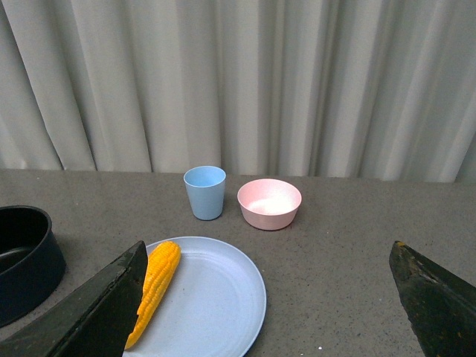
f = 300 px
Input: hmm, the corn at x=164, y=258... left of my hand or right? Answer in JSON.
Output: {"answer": "left"}
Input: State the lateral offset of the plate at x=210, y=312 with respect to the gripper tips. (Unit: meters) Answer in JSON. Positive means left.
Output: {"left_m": 0.045}
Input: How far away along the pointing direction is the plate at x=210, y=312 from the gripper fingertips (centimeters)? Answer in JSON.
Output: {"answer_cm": 17.7}
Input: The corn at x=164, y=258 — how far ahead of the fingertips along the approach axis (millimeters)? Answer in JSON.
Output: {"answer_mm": 234}
